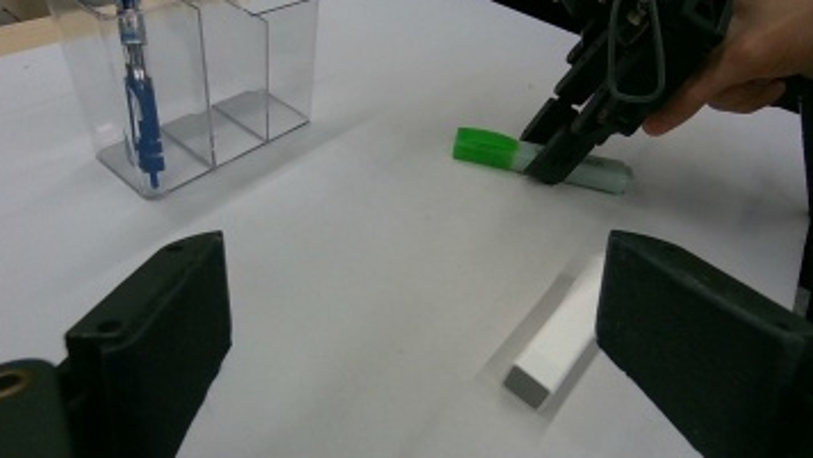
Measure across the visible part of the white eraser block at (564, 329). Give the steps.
True span ≈ 1.8 cm
Edges: (550, 318), (586, 345)
Span in the image = √((586 − 550)² + (345 − 318)²) = 45 px
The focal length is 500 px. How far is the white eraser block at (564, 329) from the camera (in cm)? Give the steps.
Depth = focal length × true span ÷ span in the image = 500 × 1.8 ÷ 45 = 20.0 cm
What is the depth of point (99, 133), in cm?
26.4
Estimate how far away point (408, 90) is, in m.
0.397
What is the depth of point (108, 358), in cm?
6.1
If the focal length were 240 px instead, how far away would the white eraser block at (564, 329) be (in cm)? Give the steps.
Depth = focal length × true span ÷ span in the image = 240 × 1.8 ÷ 45 = 9.6 cm
